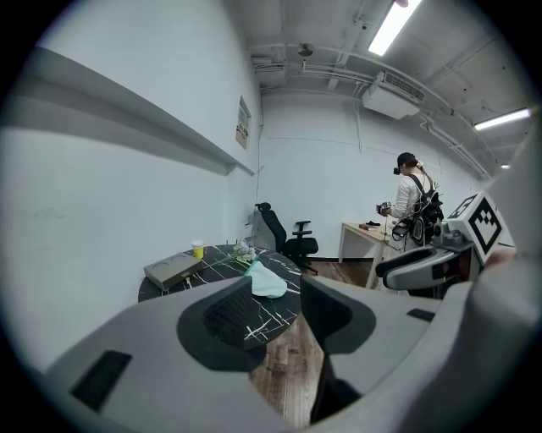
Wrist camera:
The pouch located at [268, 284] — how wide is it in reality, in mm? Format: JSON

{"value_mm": 113}

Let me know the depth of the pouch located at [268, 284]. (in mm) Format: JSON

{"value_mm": 460}

